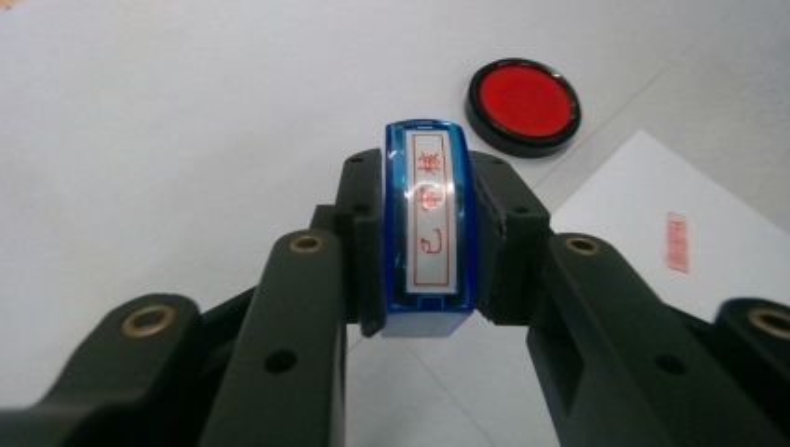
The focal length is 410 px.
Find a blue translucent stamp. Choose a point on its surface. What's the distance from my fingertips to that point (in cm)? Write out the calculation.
Where the fingertips would meet: at (412, 206), depth ≈ 10.8 cm
Blue translucent stamp: at (429, 190), depth ≈ 10.1 cm
Ahead = object depth - fingertip depth = 10.1 - 10.8 = -0.7 cm
Right of the fingertips ≈ 0.4 cm
Down from the fingertips ≈ -0.3 cm
Distance = √(ahead² + right² + down²) = √((-0.7)² + 0.4² + (-0.3)²) = 0.9 cm
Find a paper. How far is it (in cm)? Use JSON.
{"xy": [707, 250], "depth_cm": 21.9}
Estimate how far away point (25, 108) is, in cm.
21.5
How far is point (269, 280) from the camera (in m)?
0.069
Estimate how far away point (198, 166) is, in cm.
21.1
